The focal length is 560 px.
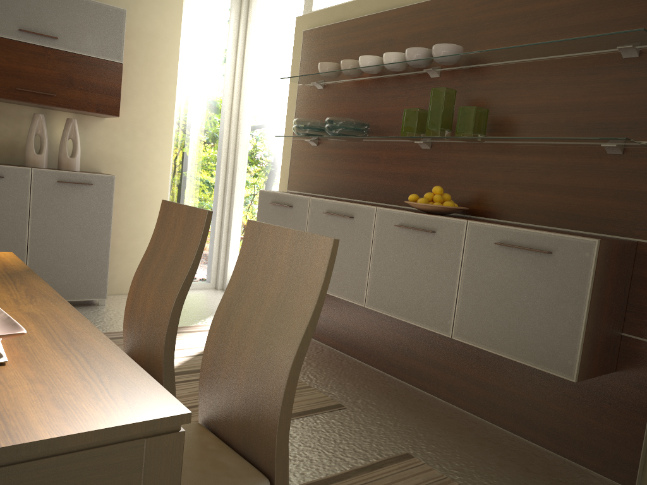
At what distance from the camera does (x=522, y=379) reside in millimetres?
2755

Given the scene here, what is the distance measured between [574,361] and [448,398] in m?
1.03

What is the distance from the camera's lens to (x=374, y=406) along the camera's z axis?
2953mm

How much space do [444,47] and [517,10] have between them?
389 millimetres

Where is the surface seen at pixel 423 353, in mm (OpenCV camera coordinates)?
(581, 647, 3253)

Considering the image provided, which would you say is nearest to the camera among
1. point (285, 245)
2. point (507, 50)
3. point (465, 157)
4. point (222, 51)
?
point (285, 245)

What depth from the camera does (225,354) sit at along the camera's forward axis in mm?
1411

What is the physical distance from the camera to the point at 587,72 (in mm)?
2530

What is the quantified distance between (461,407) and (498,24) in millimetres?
2030

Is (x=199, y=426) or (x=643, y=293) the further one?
(x=643, y=293)

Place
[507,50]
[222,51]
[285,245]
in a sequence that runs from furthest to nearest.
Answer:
[222,51]
[507,50]
[285,245]

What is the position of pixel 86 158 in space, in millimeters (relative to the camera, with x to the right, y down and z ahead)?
(-1882, -664, 4444)

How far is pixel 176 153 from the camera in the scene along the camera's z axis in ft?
16.5

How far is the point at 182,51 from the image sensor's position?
4.91 metres

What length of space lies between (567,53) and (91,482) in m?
2.57

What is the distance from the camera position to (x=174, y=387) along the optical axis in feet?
5.61

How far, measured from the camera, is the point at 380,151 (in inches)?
140

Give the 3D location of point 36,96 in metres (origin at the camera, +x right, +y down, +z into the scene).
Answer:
(-1.98, -1.00, 3.86)

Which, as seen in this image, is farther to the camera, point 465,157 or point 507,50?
point 465,157

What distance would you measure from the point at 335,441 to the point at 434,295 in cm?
84

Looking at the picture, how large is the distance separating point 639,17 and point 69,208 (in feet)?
12.1

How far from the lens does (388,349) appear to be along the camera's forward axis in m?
3.47

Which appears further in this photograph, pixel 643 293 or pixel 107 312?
pixel 107 312
